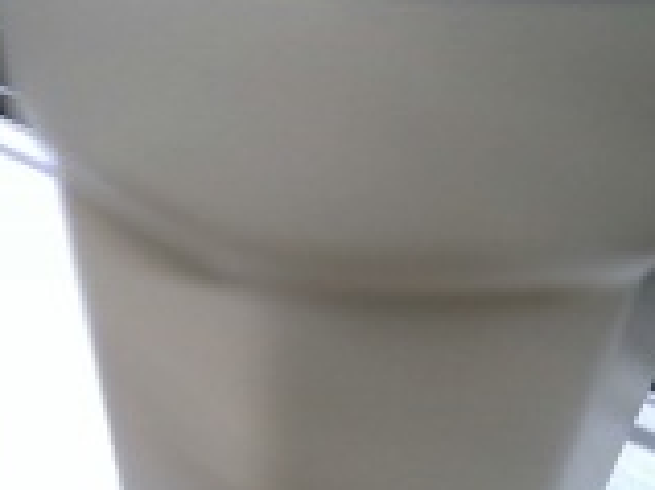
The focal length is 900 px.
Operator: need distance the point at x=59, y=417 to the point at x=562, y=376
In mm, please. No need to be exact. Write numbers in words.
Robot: one hundred thirty-four millimetres
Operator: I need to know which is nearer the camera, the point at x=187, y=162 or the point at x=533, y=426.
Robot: the point at x=187, y=162
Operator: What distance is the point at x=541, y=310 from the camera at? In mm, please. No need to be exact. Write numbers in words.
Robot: eighty-eight millimetres
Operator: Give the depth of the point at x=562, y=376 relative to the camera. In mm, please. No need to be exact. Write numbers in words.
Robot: ninety-six millimetres
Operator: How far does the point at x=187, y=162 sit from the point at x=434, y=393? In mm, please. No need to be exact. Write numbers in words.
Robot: thirty-five millimetres
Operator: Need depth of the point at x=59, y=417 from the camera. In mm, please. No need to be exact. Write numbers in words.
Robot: one hundred ninety-seven millimetres
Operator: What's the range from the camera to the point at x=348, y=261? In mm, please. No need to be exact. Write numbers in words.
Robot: seventy-nine millimetres
